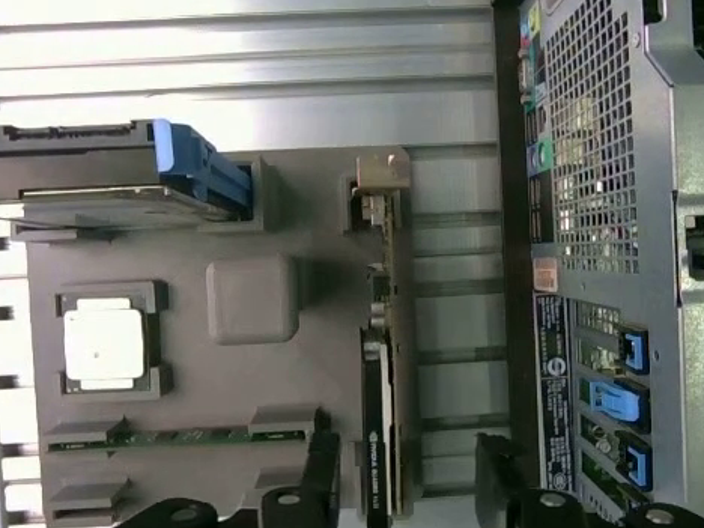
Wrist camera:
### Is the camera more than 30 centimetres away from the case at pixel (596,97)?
No.

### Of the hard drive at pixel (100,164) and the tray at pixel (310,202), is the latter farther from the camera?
Yes.

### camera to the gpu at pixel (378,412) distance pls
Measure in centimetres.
Roughly 26.5 centimetres.

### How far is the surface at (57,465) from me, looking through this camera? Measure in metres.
Roughly 0.345 metres.

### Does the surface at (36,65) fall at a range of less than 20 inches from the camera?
Yes.

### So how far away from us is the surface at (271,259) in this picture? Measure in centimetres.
It's about 20.4 centimetres away.

